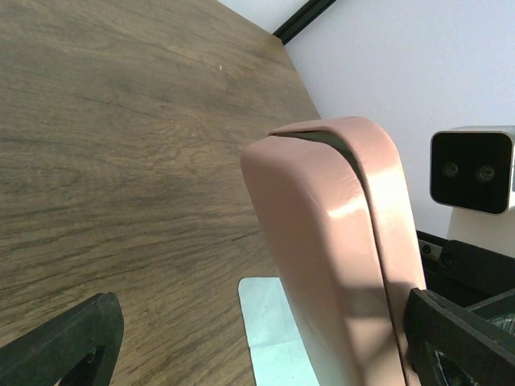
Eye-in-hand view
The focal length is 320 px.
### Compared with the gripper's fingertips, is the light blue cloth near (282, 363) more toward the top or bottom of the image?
The light blue cloth near (282, 363) is nearer the bottom of the image than the gripper's fingertips.

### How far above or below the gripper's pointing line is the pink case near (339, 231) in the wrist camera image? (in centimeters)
You need 3.0 centimeters up.

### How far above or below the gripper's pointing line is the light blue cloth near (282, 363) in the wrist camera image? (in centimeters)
You need 17.9 centimeters down.

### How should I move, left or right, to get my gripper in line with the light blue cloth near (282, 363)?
Right, as far as I can tell.

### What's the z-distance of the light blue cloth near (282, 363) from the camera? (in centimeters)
It's about 27.6 centimeters away.

